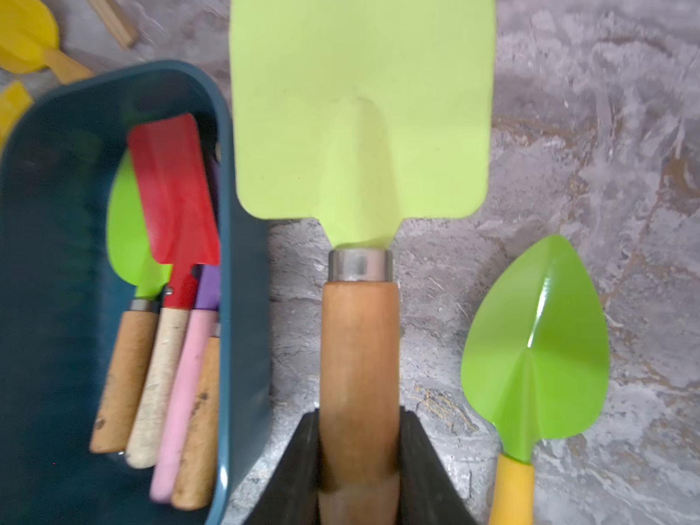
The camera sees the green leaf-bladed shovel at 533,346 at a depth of 0.164m.
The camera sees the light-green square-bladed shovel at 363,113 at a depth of 0.090m.
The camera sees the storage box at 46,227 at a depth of 0.209m.
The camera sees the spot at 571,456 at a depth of 0.159m.
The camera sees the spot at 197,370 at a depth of 0.191m.
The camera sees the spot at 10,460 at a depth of 0.182m.
